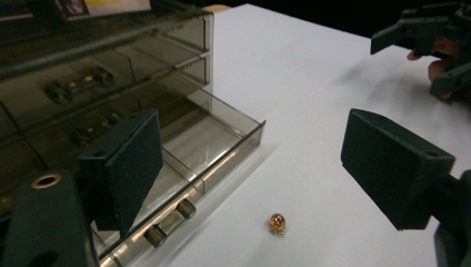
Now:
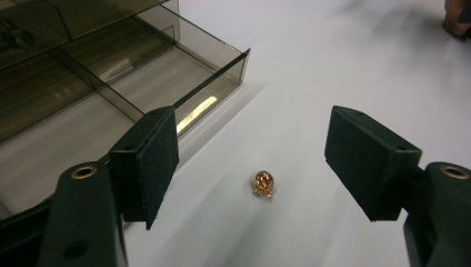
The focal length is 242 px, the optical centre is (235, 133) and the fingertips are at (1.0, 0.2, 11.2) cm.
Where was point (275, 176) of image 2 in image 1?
[287, 217]
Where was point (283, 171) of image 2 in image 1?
[294, 214]
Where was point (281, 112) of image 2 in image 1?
[291, 167]
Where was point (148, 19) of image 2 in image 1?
[192, 98]
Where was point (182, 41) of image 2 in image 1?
[213, 112]
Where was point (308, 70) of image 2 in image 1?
[313, 133]
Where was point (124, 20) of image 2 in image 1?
[179, 101]
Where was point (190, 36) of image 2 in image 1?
[220, 109]
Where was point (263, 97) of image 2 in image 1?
[277, 155]
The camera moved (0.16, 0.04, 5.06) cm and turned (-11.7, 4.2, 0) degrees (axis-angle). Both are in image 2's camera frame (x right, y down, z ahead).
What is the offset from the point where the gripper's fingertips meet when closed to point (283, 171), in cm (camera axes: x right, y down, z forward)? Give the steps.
Match in image 1: (294, 214)
Lens distortion: small
Without the rotation = (294, 214) rotated by (11.7, -4.2, 0) degrees = (273, 161)
Disparity in x = 273 − 283 = -10 px
Pixels from centre = 273 − 235 = 38 px
Depth = (focal length × move right − pixels from centre × move ahead) / disparity = (242 × 0.16 − 38 × 5.06) / (-10) = (38.72 − 192.28) / (-10) = -153.56 / (-10) = 15.4 cm
Right of the camera = (x − centre x) × depth / focal length = (283 − 235) × 15.4 / 242 = 3.1 cm
Down from the camera = (y − centre y) × depth / focal length = (171 − 133) × 15.4 / 242 = 2.4 cm
Offset = (right, down, depth) − fingertips = (3.1, 2.4, 15.4) − (1.0, 0.2, 11.2) = (2.1, 2.2, 4.2) cm
Would the fingertips close on that exact spot? no
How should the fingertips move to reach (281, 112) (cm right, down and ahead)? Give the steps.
Match in image 1: (291, 167)
Lens distortion: small
Without the rotation = (291, 167) rotated by (11.7, -4.2, 0) degrees = (272, 117)
Disparity in x = 272 − 281 = -9 px, too small to triangulate
Depth by eye ≈ 17.4 cm
Right of the camera = (x − centre x) × depth / focal length = (281 − 235) × 17.4 / 242 = 3.3 cm
Down from the camera = (y − centre y) × depth / focal length = (112 − 133) × 17.4 / 242 = -1.5 cm
Offset = (right, down, depth) − fingertips = (3.3, -1.5, 17.4) − (1.0, 0.2, 11.2) = (2.3, -1.7, 6.2) cm
Would the fingertips close on that exact spot? no
